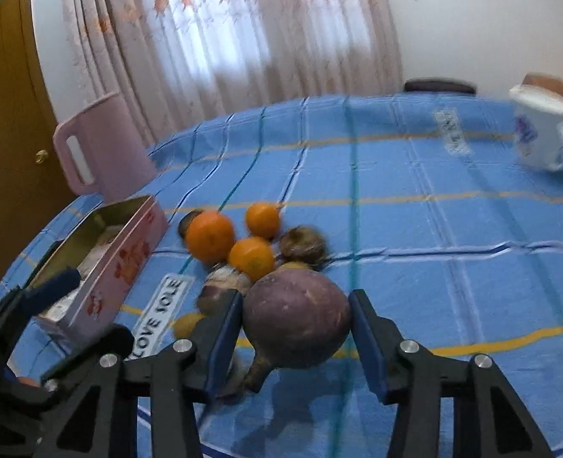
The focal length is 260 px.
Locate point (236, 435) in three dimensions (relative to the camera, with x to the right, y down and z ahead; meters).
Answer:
(-0.026, 0.112, 0.107)

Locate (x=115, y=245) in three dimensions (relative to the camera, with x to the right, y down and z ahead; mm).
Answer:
(-168, 16, 225)

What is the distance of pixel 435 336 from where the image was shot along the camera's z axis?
4.89 inches

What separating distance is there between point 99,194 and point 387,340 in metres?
0.642

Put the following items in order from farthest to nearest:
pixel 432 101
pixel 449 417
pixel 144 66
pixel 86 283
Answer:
pixel 144 66 > pixel 432 101 > pixel 86 283 > pixel 449 417

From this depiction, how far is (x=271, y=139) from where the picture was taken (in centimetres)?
42.5

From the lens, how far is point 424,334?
0.128 metres

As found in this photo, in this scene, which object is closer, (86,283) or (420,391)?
(420,391)

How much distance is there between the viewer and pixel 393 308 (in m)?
0.149

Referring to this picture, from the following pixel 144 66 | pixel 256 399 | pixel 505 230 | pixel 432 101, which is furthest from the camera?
pixel 144 66

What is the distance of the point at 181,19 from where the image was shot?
2.767 feet

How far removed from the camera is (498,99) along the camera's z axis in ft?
0.925

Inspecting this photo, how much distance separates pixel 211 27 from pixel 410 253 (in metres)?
1.366

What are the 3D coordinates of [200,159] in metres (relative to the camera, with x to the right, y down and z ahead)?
(-0.158, -0.133, 0.475)

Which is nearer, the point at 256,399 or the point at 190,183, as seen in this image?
the point at 256,399

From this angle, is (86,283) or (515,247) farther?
(86,283)

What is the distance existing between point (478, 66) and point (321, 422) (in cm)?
256.7

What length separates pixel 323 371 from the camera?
0.425 feet

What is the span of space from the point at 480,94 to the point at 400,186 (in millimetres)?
2335

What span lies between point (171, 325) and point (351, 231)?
0.553ft

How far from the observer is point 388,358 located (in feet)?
0.225

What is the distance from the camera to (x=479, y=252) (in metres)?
0.155

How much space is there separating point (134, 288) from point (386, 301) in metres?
0.233
